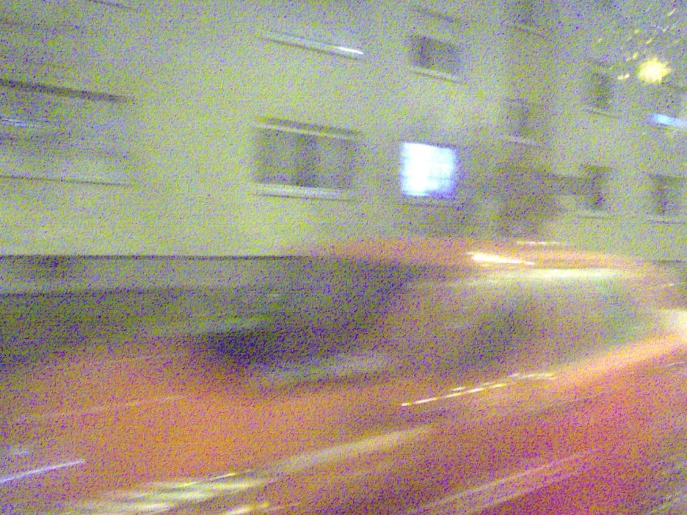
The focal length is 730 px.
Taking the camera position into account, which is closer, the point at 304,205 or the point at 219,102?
the point at 219,102

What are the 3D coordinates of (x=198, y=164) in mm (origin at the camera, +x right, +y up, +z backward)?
(-2528, 1548, -12558)

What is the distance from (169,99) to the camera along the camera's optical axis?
12.2 metres

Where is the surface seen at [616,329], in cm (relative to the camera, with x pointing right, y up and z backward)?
(139, -35, -377)

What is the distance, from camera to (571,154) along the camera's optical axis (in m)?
19.3

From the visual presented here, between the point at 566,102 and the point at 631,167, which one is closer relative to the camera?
the point at 566,102

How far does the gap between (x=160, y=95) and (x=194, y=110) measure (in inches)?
26.1

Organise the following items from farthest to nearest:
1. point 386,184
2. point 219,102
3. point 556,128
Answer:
point 556,128
point 386,184
point 219,102

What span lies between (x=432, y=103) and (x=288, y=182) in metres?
4.12

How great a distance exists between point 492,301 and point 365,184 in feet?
40.0

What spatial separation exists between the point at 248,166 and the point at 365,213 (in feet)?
9.61

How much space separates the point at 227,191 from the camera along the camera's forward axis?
42.5ft

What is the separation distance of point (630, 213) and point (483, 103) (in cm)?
692

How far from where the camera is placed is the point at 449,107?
16.4 m

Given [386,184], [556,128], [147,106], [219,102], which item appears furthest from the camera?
[556,128]

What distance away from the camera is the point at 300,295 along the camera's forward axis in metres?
3.20

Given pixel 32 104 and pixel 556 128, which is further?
pixel 556 128

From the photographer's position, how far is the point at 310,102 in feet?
46.0

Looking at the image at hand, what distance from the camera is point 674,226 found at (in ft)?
75.1

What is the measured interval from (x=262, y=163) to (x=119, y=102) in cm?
308

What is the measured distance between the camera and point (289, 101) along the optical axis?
13.7 meters

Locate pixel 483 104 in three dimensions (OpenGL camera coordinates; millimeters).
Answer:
(3252, 3437, -17119)

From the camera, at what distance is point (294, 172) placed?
1449cm
